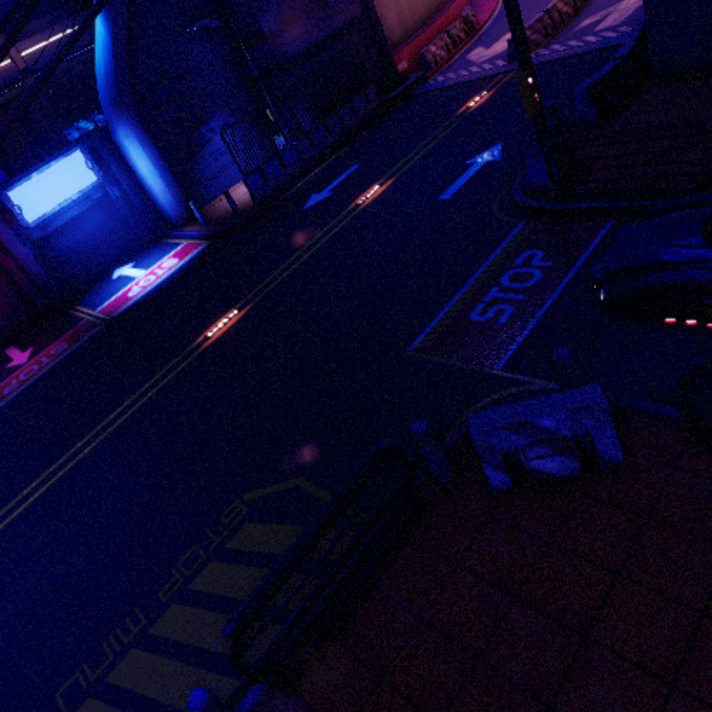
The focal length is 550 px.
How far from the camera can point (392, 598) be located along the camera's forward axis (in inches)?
251

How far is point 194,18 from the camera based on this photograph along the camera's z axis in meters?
21.3

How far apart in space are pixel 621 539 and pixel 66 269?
73.5 ft

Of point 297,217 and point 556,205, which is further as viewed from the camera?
point 297,217

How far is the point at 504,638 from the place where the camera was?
565 cm

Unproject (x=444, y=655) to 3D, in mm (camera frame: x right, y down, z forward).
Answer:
(833, 2939, 5726)

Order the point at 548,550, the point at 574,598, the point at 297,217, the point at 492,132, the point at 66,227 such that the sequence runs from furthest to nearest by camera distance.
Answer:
the point at 66,227 > the point at 297,217 > the point at 492,132 > the point at 548,550 > the point at 574,598

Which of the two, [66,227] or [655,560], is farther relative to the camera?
[66,227]

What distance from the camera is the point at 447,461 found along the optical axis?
7.56 m

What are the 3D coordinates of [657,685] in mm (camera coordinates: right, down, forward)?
(2440, 2690, 4963)

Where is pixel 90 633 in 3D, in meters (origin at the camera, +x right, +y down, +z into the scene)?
(-3.87, 4.00, 7.88)

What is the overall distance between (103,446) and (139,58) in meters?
16.1

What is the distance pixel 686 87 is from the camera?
519 inches

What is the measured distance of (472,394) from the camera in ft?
28.3

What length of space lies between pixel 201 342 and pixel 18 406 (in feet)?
21.0

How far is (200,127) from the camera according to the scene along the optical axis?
879 inches

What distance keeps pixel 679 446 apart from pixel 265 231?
46.8 ft

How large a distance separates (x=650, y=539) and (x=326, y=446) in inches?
181

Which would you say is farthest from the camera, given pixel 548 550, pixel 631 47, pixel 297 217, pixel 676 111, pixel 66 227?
pixel 66 227

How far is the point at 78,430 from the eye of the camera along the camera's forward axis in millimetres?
12695

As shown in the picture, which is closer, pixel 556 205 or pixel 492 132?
pixel 556 205

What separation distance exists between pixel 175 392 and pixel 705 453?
9771mm

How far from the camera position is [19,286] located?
68.2 feet
